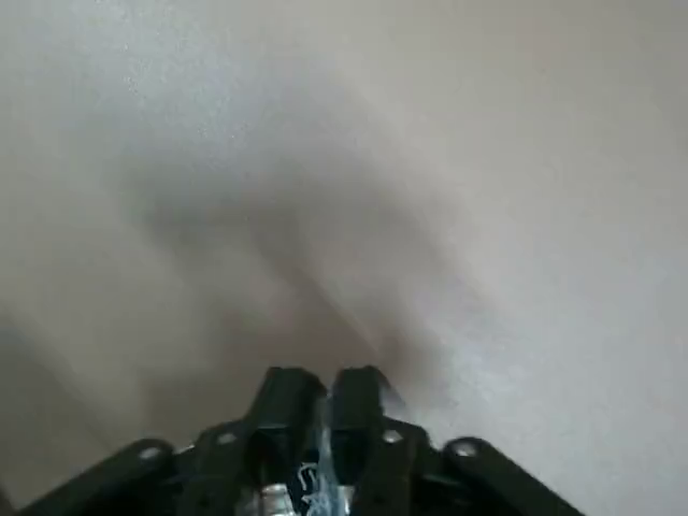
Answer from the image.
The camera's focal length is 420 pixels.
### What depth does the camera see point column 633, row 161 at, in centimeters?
16.9 cm.

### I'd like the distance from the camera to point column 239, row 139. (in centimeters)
17.2 cm.

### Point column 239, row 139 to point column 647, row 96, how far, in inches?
6.7 in.

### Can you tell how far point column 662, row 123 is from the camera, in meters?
0.169 m.

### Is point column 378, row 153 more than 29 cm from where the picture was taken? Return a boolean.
False

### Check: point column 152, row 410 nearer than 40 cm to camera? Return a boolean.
True

